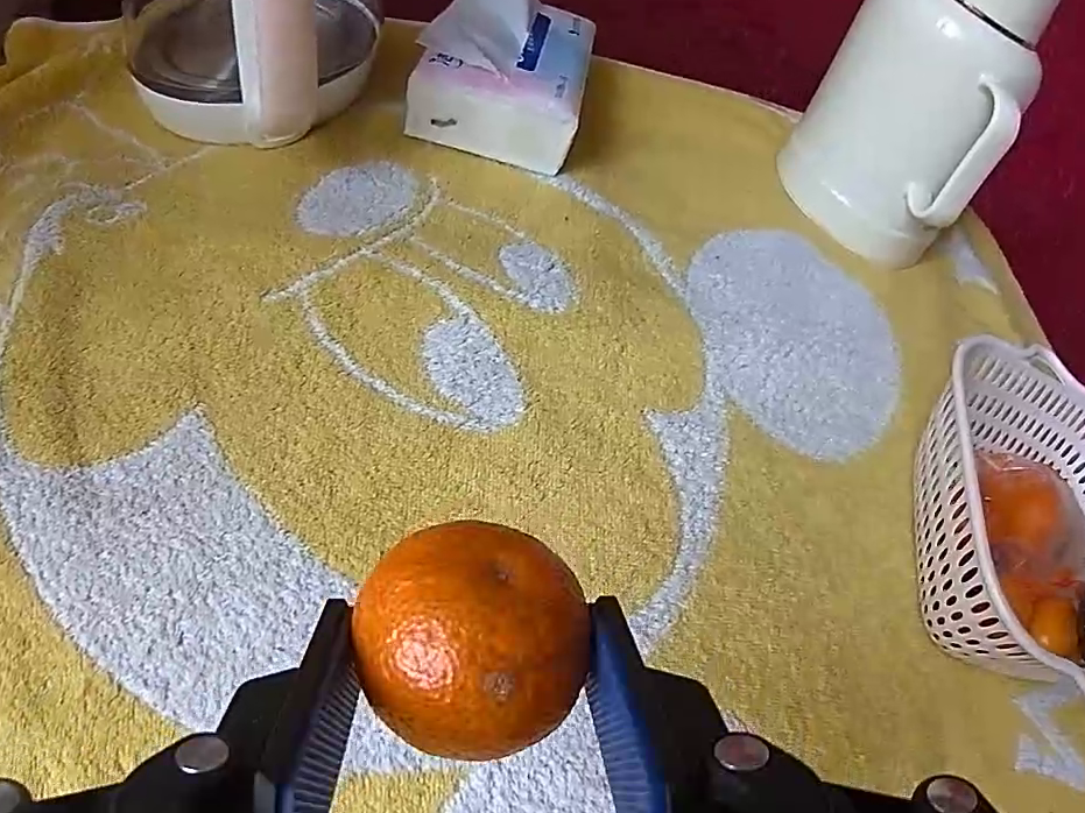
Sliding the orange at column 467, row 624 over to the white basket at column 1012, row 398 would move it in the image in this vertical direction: up.
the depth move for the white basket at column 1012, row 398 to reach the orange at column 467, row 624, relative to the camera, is closer
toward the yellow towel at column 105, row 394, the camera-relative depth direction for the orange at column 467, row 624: farther
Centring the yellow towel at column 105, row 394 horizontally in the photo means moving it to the right.
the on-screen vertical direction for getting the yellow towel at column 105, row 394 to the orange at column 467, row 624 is down
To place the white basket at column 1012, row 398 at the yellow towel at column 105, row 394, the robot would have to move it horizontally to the left in the image.
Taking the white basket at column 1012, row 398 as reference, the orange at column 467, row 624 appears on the left side in the photo.
